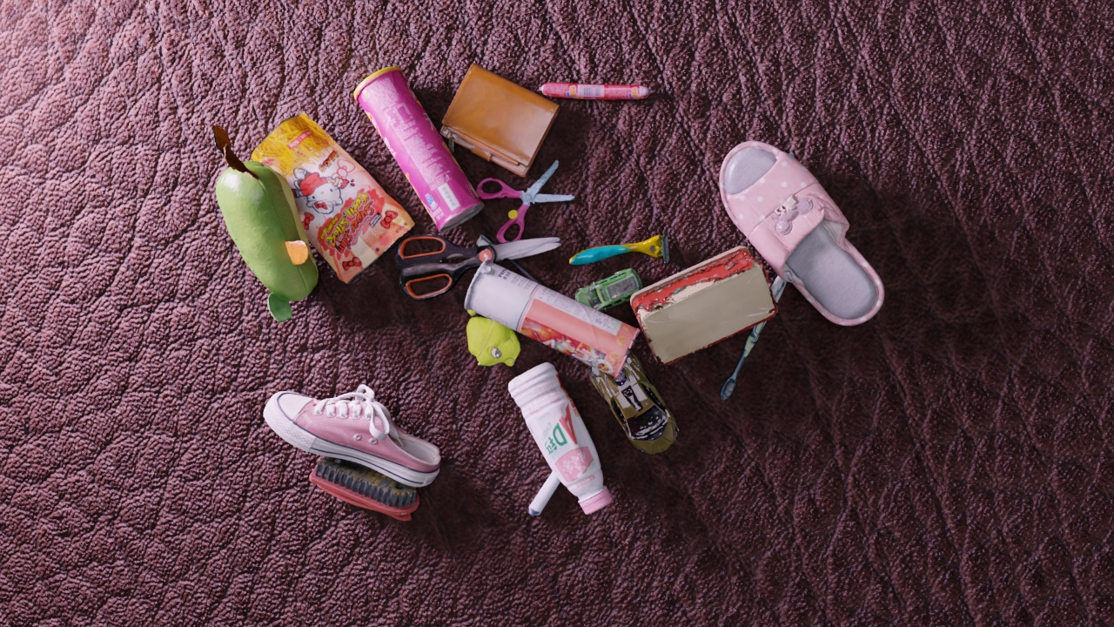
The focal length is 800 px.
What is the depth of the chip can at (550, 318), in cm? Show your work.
Edge pixels: (471, 281), (628, 353)
True size parallel to the image plane ≈ 21.8 cm
Size in pixels = √((628 - 471)² + (353 - 281)²) = 173 px
Distance = focal length · true size / size in pixels = 800 · 21.8 / 173 = 100.8 cm
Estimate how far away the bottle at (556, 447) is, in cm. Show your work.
Edge pixels: (543, 363), (589, 514)
True size parallel to the image plane ≈ 20.4 cm
Size in pixels = √((589 - 543)² + (514 - 363)²) = 158 px
Distance = focal length · true size / size in pixels = 800 · 20.4 / 158 = 103.3 cm
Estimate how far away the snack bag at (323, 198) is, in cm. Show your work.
Edge pixels: (273, 130), (380, 255)
True size parallel to the image plane ≈ 21.9 cm
Size in pixels = √((380 - 273)² + (255 - 130)²) = 165 px
Distance = focal length · true size / size in pixels = 800 · 21.9 / 165 = 106.2 cm
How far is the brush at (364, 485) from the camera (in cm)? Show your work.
Edge pixels: (315, 465), (415, 510)
True size parallel to the image plane ≈ 14.7 cm
Size in pixels = √((415 - 315)² + (510 - 465)²) = 110 px
Distance = focal length · true size / size in pixels = 800 · 14.7 / 110 = 106.9 cm
